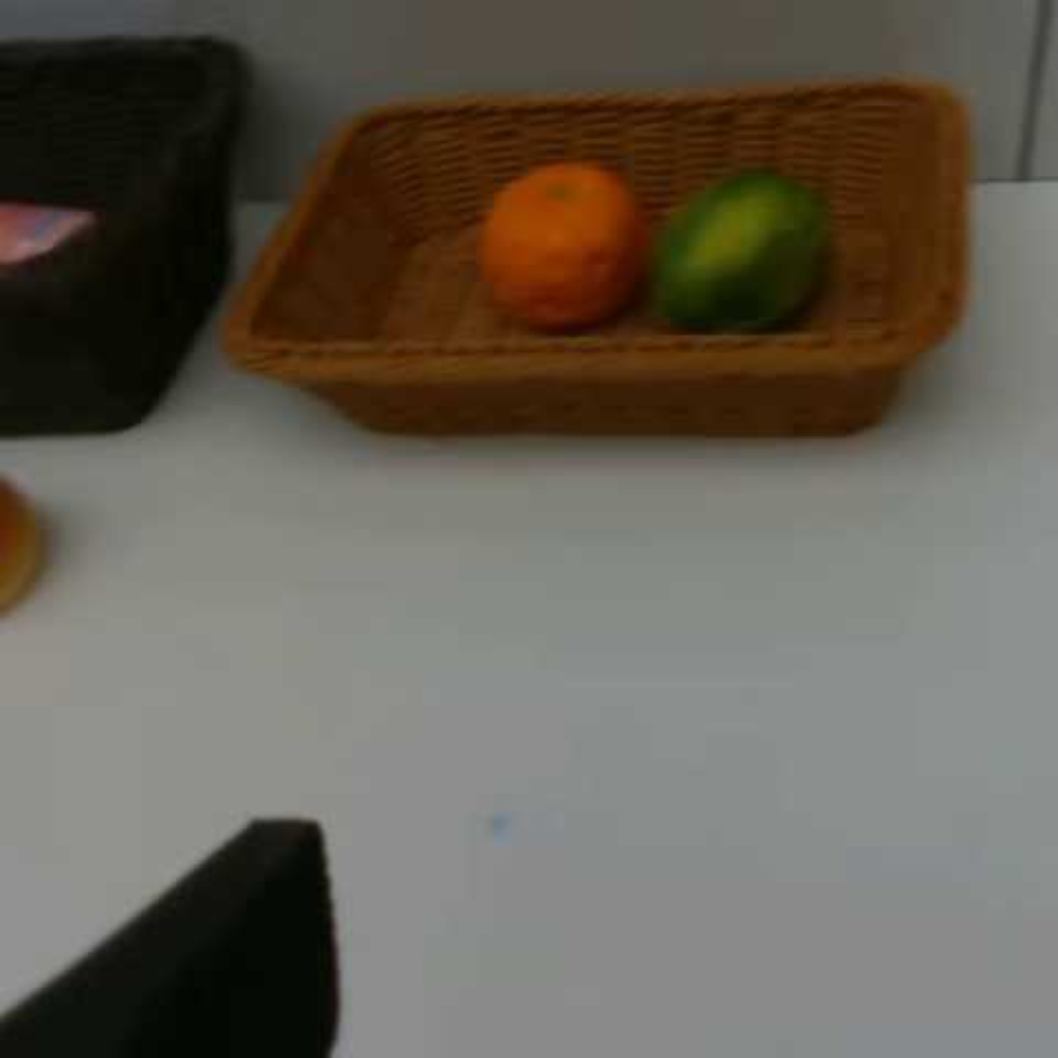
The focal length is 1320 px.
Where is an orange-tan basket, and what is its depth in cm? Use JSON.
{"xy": [311, 287], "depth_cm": 56.9}
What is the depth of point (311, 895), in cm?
11.3
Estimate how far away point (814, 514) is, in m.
0.514
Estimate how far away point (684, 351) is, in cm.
48.8
